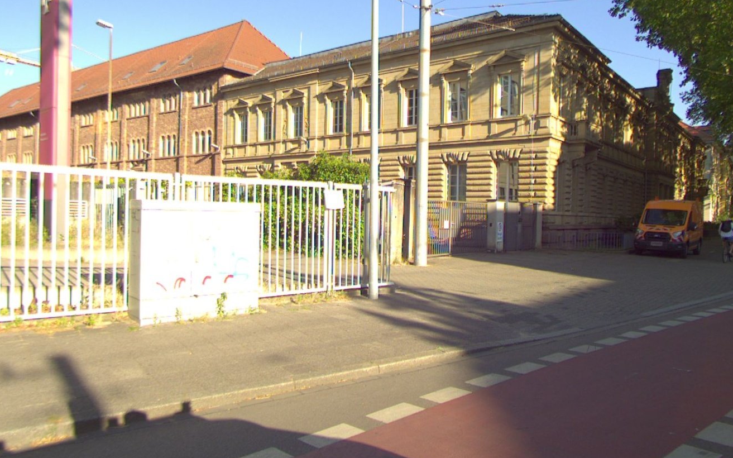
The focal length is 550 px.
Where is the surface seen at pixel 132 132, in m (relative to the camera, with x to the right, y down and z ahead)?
(-20.47, -8.16, 47.61)

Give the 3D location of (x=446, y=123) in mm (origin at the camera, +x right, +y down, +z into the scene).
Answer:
(4138, -5268, 28926)

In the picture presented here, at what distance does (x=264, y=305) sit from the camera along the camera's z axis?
8.43 metres

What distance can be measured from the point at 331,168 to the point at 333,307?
9.92 meters

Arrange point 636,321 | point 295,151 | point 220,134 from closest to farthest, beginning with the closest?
point 636,321
point 295,151
point 220,134

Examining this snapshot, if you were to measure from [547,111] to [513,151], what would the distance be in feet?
7.42

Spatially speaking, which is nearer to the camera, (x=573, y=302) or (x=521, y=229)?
(x=573, y=302)

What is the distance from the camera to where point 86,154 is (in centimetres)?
5287

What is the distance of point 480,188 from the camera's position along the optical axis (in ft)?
91.2

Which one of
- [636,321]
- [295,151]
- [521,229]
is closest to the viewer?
[636,321]

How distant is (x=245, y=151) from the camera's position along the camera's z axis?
3877 centimetres

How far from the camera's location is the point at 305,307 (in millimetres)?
8420

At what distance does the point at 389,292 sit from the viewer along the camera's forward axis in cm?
1014

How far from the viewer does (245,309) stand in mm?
7863

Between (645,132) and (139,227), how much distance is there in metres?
44.2

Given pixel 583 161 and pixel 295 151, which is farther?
pixel 295 151

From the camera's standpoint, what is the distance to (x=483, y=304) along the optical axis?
9.62 meters

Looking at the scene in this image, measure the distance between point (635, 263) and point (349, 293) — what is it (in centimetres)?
1331

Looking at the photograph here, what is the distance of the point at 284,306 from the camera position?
27.8 feet

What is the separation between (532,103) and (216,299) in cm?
2212

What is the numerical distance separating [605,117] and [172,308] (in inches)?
1292

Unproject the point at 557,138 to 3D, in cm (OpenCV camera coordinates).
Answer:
(896, -408, 2630)
